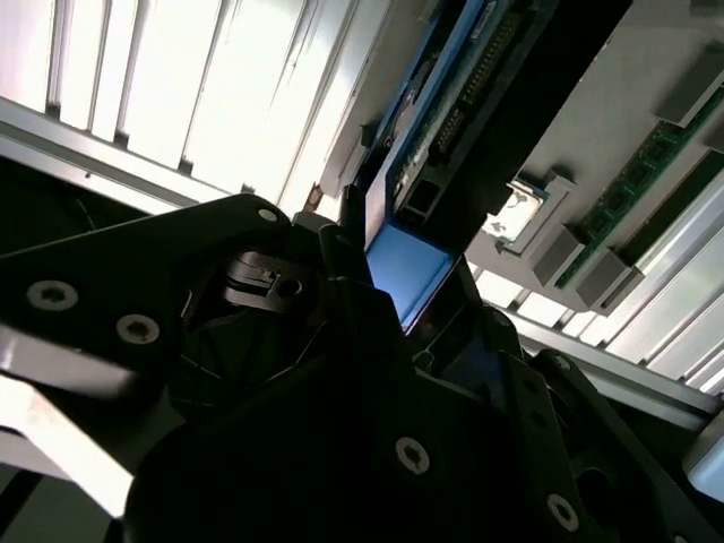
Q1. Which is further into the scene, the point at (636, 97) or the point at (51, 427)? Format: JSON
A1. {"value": "point at (636, 97)"}

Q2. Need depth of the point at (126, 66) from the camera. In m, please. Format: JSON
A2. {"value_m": 0.245}

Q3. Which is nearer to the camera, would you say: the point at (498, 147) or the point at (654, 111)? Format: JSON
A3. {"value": "point at (498, 147)"}

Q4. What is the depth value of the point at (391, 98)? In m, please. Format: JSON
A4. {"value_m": 0.243}

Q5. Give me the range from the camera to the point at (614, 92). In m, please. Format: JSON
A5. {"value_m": 0.240}

